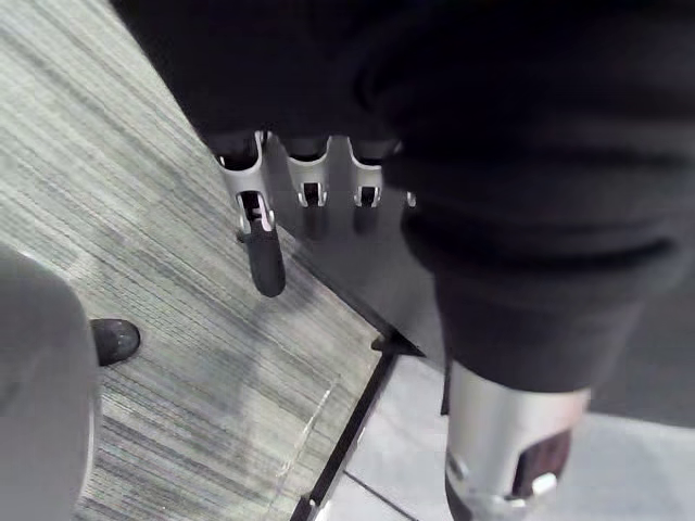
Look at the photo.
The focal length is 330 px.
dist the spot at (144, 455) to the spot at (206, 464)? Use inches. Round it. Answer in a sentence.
The segment joining the spot at (144, 455) and the spot at (206, 464) has a length of 4 inches.

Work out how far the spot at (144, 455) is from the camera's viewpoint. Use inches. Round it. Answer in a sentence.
The distance from the camera to the spot at (144, 455) is 22 inches.

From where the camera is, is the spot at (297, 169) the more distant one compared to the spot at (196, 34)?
yes

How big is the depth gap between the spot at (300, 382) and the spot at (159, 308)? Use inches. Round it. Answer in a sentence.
The distance from the camera to the spot at (300, 382) exceeds that to the spot at (159, 308) by 5 inches.

